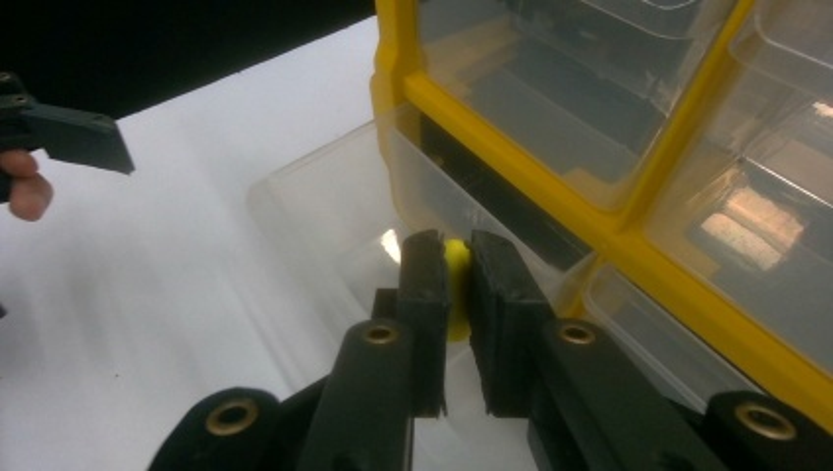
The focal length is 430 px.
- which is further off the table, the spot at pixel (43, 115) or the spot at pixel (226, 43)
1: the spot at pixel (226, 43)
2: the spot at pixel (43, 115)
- 2
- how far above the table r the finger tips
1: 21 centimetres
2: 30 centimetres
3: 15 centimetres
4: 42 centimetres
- 3
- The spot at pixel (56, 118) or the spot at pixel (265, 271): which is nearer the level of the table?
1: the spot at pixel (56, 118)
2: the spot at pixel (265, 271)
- 2
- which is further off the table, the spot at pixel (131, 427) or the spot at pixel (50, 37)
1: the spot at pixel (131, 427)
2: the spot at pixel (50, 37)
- 2
